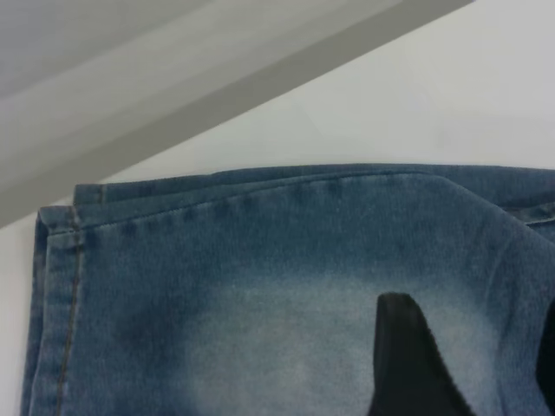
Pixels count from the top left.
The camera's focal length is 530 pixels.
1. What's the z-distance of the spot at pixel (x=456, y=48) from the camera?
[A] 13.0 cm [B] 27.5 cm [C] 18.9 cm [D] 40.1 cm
D
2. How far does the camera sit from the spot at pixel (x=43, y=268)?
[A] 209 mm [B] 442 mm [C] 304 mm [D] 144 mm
C
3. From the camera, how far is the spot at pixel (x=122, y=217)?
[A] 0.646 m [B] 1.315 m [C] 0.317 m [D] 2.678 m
C
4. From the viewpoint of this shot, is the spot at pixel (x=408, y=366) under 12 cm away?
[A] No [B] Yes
B
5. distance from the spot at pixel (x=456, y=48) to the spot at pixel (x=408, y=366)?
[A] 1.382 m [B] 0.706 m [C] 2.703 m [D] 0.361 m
D
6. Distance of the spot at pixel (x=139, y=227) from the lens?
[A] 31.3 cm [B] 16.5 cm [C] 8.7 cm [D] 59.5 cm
A
